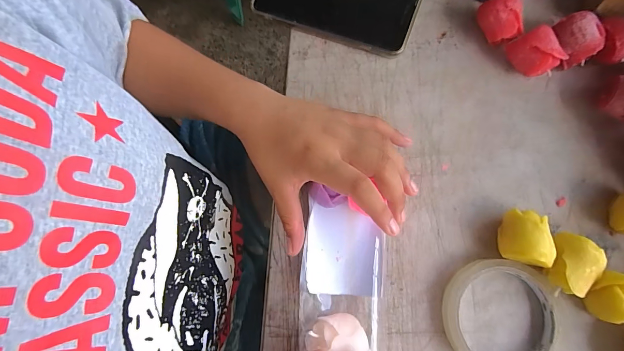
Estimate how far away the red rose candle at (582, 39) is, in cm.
29.9
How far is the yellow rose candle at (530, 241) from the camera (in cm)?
26.5
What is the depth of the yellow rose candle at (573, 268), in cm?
26.0
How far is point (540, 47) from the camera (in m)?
0.28
